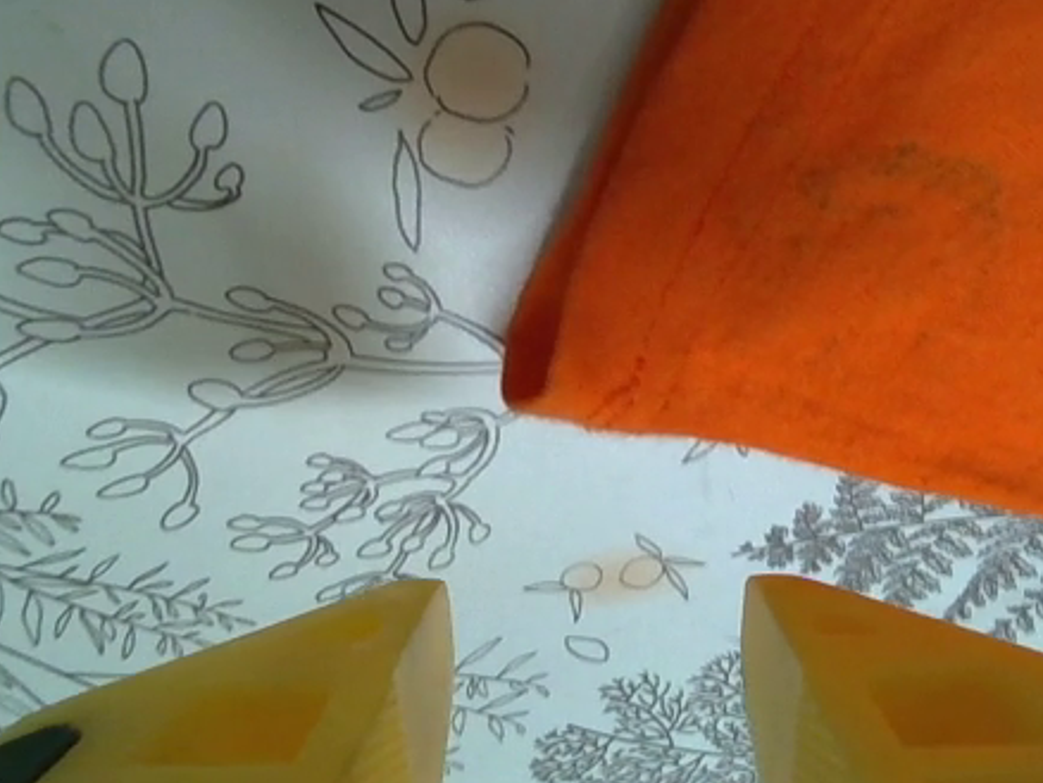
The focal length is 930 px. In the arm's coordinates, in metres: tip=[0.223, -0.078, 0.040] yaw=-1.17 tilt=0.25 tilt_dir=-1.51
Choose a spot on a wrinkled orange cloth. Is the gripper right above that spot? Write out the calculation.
Wrinkled orange cloth: pixel (958, 205)
Where the gripper would land: (544, 435)
Offset right in the picture ≈ 0.051 m
Offset up in the picture ≈ 0.027 m
Picture right, in the arm's axes = (cos(yaw), sin(yaw)) = (cos(-1.17), sin(-1.17)) = (0.390, -0.921)
Picture up, in the arm's axes = (-sin(yaw), cos(yaw)) = (0.921, 0.390)
Move = offset right × picture right + offset up × picture up = 0.051 × (0.390, -0.921) + 0.027 × (0.921, 0.390) = (0.045, -0.036) m
Goal = tip + move = (0.223, -0.078) + (0.045, -0.036) = (0.268, -0.114) m
Distance to move = √(0.045² + (-0.036)²) = 0.058 m
Lined up (within 0.02 m)? 0.058 ≥ 0.02, so no
